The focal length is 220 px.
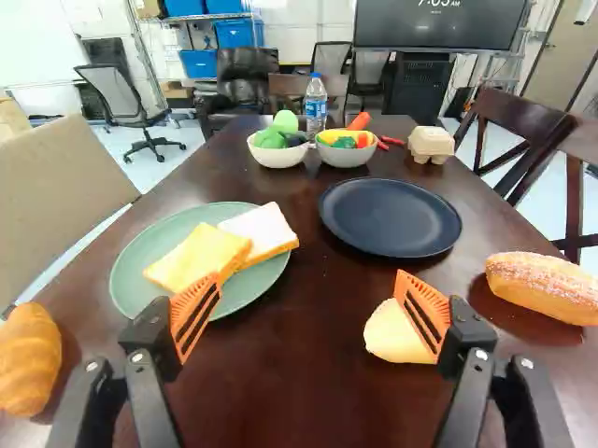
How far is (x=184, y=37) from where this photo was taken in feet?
8.850

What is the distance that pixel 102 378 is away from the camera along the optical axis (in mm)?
98

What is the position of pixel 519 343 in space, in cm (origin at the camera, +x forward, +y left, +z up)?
(24.3, -23.8, -12.3)

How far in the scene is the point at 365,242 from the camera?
36.4 centimetres

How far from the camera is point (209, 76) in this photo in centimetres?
278.9

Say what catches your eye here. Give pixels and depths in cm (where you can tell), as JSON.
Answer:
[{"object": "longer loaf", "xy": [542, 288], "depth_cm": 25.0}, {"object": "bottle", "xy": [317, 105], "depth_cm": 62.8}, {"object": "croissant", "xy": [28, 358]}, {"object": "egg carton", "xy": [430, 144], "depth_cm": 57.8}, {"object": "empty dark blue plate", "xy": [390, 217], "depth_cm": 42.1}, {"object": "green plate", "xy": [141, 245], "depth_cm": 35.6}]

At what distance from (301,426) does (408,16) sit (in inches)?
137.58

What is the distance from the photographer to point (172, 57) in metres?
2.651

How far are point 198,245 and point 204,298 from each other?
19.8 cm

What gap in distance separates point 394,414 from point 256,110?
2.518 meters

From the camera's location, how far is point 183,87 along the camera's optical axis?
312.8cm

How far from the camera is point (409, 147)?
674 millimetres

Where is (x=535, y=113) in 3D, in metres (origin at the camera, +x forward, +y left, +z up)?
(0.530, -0.564, 0.298)

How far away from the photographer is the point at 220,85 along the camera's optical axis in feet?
8.058

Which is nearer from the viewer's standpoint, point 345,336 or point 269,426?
point 269,426

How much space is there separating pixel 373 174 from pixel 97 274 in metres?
0.583

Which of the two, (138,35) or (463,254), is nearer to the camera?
(463,254)

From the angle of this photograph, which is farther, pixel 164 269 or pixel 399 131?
pixel 399 131
